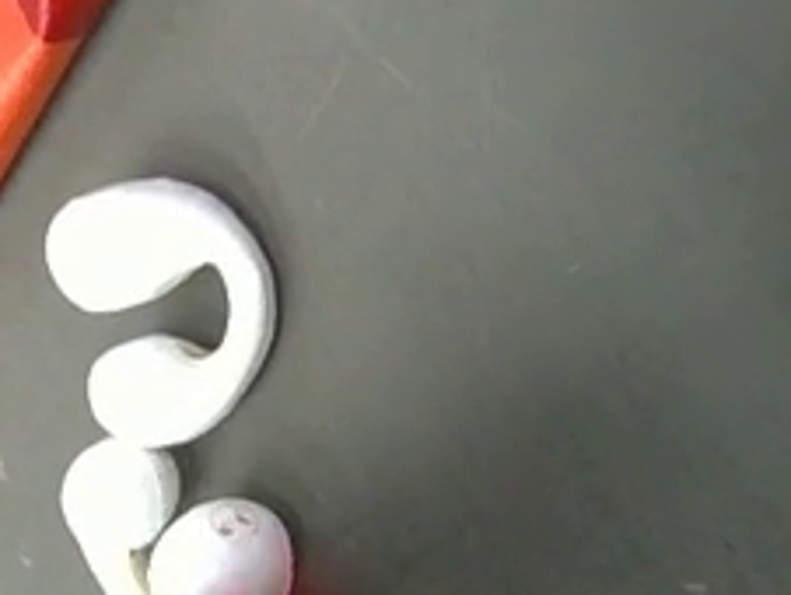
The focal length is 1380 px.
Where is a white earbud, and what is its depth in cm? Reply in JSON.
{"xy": [138, 239], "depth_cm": 14.3}
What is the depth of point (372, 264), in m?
0.134
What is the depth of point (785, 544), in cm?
11.4
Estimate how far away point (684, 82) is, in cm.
11.1
